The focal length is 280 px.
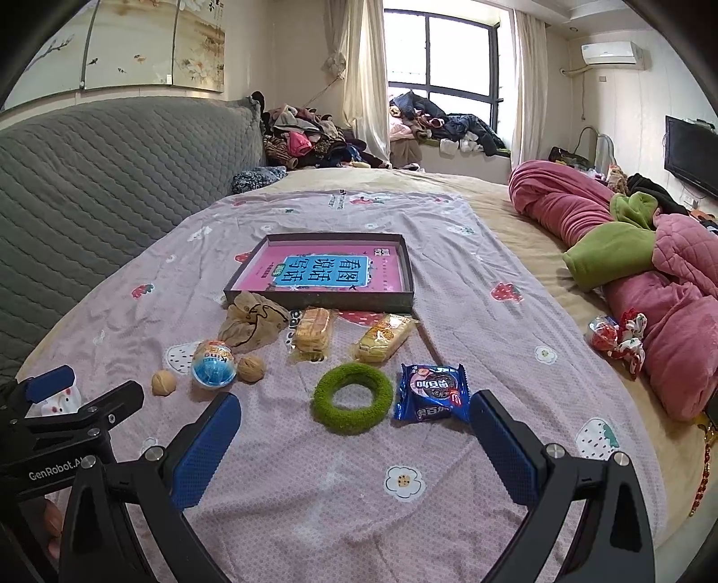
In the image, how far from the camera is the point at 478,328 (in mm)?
363

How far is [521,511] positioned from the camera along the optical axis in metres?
0.16

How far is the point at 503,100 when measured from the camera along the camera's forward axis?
2.25 metres

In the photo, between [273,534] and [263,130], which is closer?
[273,534]

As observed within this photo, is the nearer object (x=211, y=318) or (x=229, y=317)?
(x=229, y=317)

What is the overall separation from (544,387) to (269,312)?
36.0 cm

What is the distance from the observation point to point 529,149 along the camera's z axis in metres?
2.12

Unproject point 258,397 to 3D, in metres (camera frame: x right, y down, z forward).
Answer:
(-0.106, 0.091, 0.275)

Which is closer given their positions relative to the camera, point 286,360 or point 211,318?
point 286,360

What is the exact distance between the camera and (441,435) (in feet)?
0.78

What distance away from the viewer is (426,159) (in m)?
2.50

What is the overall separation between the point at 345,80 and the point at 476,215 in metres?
2.31

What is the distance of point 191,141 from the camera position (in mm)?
865

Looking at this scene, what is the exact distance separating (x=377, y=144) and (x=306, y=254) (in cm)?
219.5

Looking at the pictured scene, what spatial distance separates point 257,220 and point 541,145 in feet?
10.49

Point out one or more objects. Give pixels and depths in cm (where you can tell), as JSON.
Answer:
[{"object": "green ring", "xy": [352, 397]}, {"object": "tray", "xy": [404, 251], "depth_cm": 53.1}, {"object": "pink book", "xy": [328, 269], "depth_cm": 50.8}, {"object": "blue packet", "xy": [431, 393], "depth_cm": 25.3}, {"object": "bed sheet", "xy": [359, 493], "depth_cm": 19.3}]

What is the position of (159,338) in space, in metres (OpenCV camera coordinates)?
(-0.302, 0.038, 0.342)

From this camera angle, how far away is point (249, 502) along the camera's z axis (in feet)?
0.58
